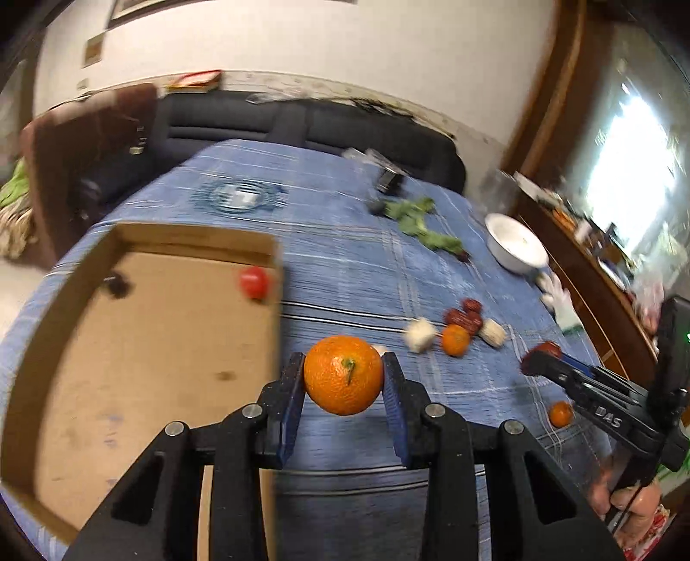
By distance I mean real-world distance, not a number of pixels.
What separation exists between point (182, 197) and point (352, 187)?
0.325 m

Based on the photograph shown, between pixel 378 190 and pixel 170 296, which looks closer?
pixel 170 296

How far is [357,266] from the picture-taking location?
0.317m

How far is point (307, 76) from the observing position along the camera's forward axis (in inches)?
44.16

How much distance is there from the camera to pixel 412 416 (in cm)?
7.6

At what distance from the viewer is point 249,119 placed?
1066 mm

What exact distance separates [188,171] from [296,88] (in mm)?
1123

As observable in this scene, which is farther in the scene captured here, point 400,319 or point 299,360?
point 400,319

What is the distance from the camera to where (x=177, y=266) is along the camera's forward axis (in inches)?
9.41

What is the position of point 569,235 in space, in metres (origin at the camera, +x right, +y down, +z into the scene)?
(0.783, -0.191, 0.658)

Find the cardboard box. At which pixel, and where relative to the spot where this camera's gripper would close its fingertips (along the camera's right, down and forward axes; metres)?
(129, 242), offset (-0.245, -0.090, 0.097)

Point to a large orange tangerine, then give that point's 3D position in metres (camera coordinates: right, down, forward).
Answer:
[344, 374], at (0.000, 0.033, 0.100)

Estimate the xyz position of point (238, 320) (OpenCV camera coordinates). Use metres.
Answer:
(-0.091, 0.026, 0.217)

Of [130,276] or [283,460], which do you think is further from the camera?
[130,276]

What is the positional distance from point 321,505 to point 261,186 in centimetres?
44.7

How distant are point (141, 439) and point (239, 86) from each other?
1702 millimetres

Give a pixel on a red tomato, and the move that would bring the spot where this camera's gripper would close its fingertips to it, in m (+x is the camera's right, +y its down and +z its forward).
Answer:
(255,282), offset (-0.079, -0.042, 0.097)

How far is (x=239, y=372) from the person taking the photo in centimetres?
18.4

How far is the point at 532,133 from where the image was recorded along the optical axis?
0.949 meters

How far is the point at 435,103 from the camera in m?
1.191
